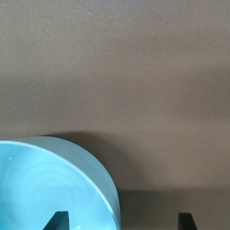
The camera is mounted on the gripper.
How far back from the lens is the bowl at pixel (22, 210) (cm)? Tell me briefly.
It's roughly 20.1 cm from the lens.

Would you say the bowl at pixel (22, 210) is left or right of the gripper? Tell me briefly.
Looks like left.

